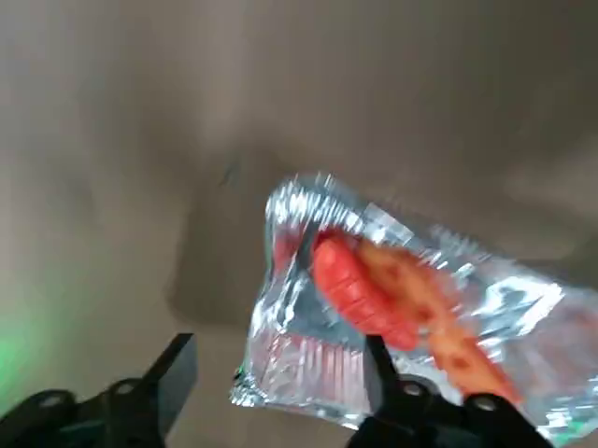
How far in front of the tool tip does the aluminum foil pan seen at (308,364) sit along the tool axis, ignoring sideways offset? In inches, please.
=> Roughly 1.6 inches
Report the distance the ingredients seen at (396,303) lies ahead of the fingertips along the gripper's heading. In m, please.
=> Roughly 0.060 meters
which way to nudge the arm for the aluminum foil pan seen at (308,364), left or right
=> Right
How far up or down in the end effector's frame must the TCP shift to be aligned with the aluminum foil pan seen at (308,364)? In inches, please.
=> Down 1.2 inches
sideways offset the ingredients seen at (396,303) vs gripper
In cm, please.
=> Right 6.4 centimeters
